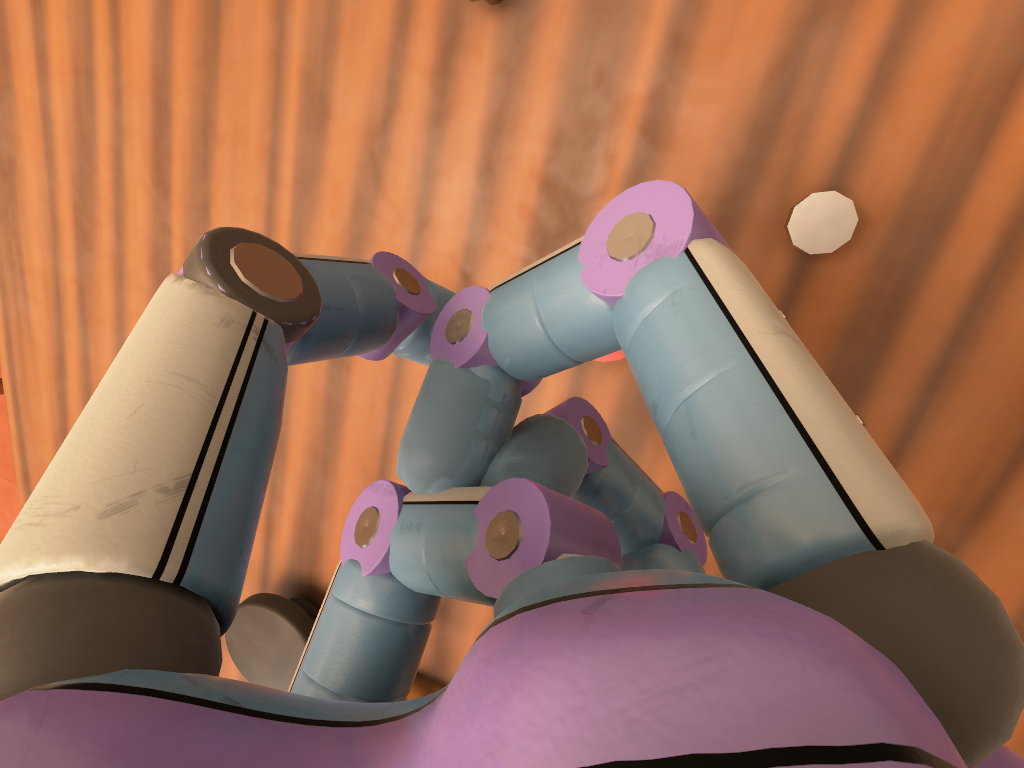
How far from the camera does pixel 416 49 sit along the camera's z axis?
0.29 m

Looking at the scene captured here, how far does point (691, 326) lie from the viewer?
7.1 cm

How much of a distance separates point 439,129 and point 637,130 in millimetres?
111

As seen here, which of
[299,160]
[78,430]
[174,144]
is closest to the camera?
[78,430]

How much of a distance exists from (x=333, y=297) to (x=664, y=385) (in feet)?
0.21

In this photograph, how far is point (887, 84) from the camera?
0.745 ft

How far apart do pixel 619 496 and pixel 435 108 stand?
0.834 feet

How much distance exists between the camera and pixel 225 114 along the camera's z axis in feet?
1.12

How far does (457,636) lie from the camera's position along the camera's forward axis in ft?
1.29

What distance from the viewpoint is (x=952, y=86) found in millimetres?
220

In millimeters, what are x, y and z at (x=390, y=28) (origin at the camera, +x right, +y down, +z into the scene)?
(-68, -198, 292)

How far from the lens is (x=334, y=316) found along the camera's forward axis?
0.10 metres

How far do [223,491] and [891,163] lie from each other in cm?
28.8

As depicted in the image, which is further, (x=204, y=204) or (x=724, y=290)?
(x=204, y=204)

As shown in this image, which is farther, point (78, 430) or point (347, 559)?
point (347, 559)

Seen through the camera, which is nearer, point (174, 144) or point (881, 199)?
point (881, 199)

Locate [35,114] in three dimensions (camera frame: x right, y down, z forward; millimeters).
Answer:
(-361, -204, 397)

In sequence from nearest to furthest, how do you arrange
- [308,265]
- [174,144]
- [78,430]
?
[78,430] → [308,265] → [174,144]

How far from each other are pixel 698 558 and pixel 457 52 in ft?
0.91

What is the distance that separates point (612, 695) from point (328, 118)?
360 millimetres

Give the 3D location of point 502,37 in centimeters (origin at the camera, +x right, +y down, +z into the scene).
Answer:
(-0.5, -18.1, 27.4)

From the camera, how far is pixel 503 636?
3.5 cm

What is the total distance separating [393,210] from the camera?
32.0cm
